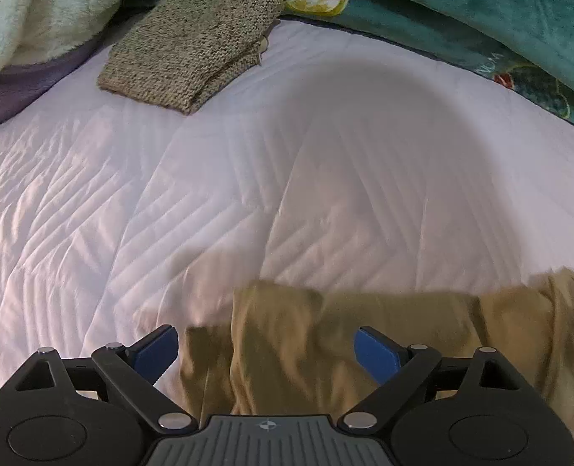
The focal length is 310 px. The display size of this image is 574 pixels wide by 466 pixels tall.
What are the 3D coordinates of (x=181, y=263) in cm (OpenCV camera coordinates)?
(-8.9, 2.6, 25.8)

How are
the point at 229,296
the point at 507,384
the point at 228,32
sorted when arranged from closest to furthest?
the point at 507,384
the point at 229,296
the point at 228,32

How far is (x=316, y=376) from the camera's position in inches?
7.45

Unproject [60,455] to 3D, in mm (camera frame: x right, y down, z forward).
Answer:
(-43, 42, 37)

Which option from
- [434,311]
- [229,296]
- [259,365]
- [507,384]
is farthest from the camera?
[229,296]

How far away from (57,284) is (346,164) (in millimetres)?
305

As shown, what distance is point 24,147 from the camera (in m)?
0.31

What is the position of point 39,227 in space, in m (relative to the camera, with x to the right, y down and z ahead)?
(-0.265, -0.011, 0.264)

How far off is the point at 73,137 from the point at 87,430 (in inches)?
14.89

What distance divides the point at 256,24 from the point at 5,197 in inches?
14.84

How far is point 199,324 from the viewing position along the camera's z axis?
0.24m

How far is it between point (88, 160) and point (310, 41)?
12.76 inches

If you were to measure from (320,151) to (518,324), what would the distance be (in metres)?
0.25

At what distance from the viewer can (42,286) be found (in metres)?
0.24

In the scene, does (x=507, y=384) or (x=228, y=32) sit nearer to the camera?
(x=507, y=384)

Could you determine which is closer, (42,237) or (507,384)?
(507,384)

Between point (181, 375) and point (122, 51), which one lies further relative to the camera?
point (122, 51)

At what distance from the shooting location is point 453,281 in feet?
0.85

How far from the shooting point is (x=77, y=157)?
0.978ft

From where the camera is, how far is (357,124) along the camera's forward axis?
1.063 feet

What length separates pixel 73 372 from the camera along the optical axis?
74 mm

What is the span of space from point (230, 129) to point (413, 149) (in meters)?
0.20

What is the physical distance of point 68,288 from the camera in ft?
0.79
